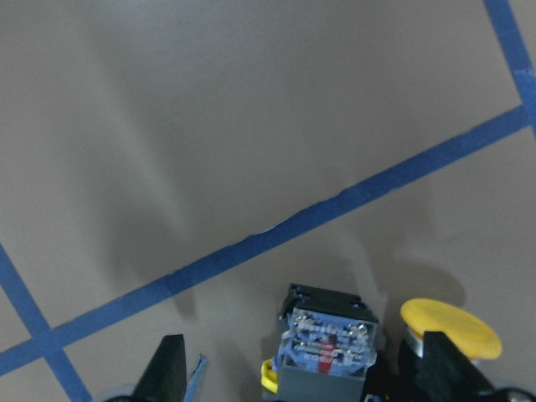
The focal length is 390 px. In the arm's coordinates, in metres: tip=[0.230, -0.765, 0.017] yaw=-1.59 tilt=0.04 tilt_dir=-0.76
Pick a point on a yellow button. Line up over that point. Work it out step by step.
Yellow button: pixel (471, 335)
Going straight down, the gripper lands at: (300, 341)
Gap right in the picture: about 0.064 m
Gap up in the picture: about 0.007 m
Picture right, in the arm's axes = (cos(yaw), sin(yaw)) = (cos(-1.59), sin(-1.59)) = (-0.019, -1.000)
Picture up, in the arm's axes = (-sin(yaw), cos(yaw)) = (1.000, -0.019)
Move = gap right * picture right + gap up * picture up = 0.064 * (-0.019, -1.000) + 0.007 * (1.000, -0.019) = (0.006, -0.064) m
New position = tip + move = (0.230, -0.765) + (0.006, -0.064) = (0.236, -0.829) m
Length of the move = sqrt(0.006^2 + (-0.064)^2) = 0.064 m
Lined up already (within 0.02 m)? 0.064 >= 0.02, so no
